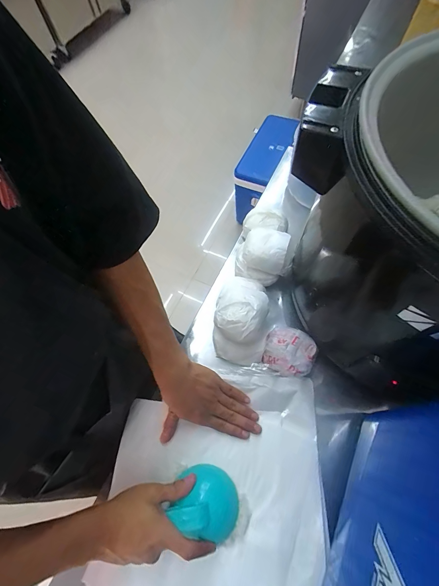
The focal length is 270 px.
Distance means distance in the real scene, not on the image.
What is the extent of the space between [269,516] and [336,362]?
0.25 metres

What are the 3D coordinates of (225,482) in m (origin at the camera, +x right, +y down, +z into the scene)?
(0.009, 0.278, 0.402)

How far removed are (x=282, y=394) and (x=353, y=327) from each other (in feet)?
0.51

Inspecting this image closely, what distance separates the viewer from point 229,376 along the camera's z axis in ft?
1.48

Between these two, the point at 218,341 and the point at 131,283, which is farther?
the point at 218,341

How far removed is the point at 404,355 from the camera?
39.1 cm

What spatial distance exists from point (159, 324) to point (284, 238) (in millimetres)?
277

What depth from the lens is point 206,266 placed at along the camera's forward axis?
180.5 centimetres

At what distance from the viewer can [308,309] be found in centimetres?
48.9

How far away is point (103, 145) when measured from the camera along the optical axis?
10.92 inches

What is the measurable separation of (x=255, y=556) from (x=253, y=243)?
0.47 meters

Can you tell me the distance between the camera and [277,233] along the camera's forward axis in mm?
508

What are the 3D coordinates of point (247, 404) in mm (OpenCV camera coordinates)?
(44, 178, 440)

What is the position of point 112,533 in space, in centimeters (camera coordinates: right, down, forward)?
(-12.2, 27.4, 31.3)

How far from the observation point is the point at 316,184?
31.5cm

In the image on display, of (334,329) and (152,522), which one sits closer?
(152,522)

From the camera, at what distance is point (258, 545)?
380 millimetres

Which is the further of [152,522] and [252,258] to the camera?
[252,258]

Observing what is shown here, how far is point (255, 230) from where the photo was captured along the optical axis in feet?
1.69

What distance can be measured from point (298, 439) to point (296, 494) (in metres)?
0.07

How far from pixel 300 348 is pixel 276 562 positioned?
0.29 meters
